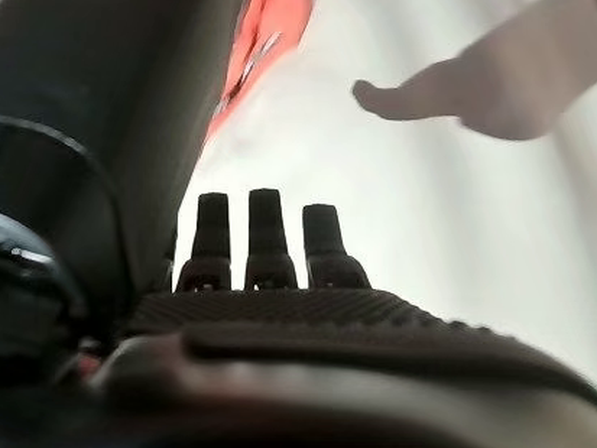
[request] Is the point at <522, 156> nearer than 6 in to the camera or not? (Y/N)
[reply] N
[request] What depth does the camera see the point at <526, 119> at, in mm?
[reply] Maybe 334 mm.
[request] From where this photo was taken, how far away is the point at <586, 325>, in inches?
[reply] 11.3 in, roughly.
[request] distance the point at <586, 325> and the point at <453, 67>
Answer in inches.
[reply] approx 7.2 in
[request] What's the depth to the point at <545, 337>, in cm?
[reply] Somewhere near 28.2 cm.
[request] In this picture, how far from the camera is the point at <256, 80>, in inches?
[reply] The point at <256, 80> sits about 16.2 in away.
